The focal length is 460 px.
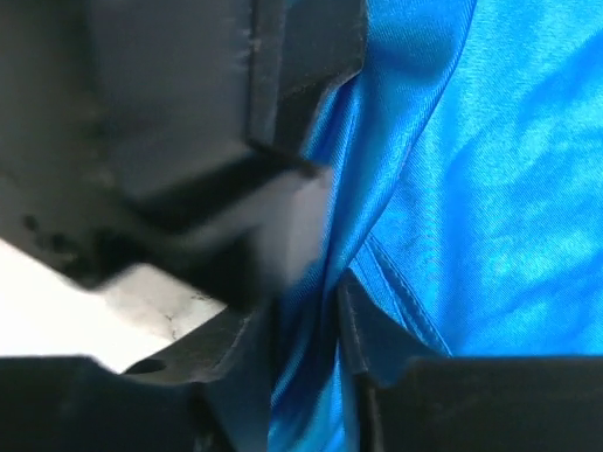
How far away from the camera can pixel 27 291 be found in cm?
14.6

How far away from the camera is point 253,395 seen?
3.51 inches

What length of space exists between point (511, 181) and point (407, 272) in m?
0.046

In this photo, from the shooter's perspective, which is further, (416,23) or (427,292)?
(427,292)

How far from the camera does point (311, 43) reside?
0.087 m

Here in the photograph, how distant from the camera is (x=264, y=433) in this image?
0.103 meters

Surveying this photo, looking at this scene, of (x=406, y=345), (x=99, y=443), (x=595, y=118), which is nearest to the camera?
(x=99, y=443)

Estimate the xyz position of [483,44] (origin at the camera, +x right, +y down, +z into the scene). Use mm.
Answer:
(53, -53, 130)

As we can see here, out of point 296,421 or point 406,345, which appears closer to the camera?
point 406,345

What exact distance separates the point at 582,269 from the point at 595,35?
0.082m

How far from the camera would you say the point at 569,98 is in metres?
0.140

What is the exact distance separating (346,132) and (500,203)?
6.3 centimetres

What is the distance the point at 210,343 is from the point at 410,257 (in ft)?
0.285

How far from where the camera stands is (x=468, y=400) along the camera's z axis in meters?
0.031

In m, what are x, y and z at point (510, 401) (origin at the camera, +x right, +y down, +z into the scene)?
(0.015, 0.012, 0.031)

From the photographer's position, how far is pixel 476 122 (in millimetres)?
139

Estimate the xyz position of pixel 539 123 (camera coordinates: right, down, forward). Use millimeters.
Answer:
(77, -33, 142)

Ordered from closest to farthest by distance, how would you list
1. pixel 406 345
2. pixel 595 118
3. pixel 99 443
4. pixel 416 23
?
pixel 99 443 < pixel 406 345 < pixel 416 23 < pixel 595 118

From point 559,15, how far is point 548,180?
0.052m

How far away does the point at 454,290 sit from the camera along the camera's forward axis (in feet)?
0.528

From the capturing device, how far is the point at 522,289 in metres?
0.164

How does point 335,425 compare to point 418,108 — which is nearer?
point 418,108

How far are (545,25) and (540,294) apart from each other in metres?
0.094
